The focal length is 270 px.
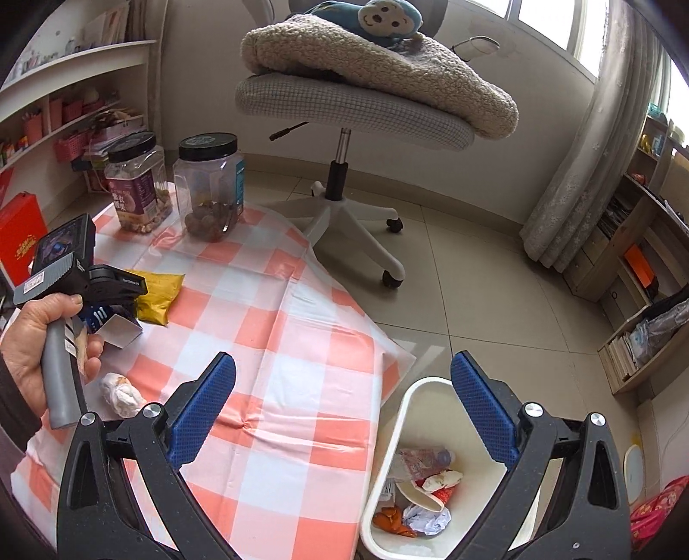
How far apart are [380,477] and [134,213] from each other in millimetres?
534

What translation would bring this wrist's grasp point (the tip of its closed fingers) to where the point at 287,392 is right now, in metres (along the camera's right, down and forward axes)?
(-0.062, 0.081, 0.132)

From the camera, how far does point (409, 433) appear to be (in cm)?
38.1

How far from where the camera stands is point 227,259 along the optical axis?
0.379m

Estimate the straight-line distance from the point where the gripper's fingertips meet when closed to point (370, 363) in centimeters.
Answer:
19.3

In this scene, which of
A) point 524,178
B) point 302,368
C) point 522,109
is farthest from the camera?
point 524,178

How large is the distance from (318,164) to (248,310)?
41.84 inches

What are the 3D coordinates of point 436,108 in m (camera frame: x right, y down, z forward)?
(0.170, -0.323, 0.397)

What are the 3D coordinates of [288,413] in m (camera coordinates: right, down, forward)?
(-0.058, 0.135, 0.245)

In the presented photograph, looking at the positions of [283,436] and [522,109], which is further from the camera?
[522,109]

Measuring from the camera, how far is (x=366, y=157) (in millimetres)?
1161

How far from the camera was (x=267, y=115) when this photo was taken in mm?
373

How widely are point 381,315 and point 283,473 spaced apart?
1.807ft

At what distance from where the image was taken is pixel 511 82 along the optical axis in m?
0.763

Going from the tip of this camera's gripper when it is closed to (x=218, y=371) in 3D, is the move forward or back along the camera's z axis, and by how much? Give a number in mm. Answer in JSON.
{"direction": "back", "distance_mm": 36}

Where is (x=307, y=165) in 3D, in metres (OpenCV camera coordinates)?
(-0.181, -0.567, 1.205)

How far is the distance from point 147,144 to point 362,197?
3.301 feet

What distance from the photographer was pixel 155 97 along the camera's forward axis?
0.815 metres

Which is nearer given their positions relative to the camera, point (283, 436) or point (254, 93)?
point (283, 436)

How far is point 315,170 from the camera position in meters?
1.219

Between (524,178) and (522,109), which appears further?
(524,178)

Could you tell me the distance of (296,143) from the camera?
1137mm

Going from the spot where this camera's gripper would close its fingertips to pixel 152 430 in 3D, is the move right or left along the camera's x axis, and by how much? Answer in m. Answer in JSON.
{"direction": "left", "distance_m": 0.059}

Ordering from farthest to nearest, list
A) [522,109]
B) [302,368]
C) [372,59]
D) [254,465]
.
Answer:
[522,109] > [372,59] > [302,368] > [254,465]

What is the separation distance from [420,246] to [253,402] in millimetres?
891

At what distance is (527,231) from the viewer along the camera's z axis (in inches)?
43.84

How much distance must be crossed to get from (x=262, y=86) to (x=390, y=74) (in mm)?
212
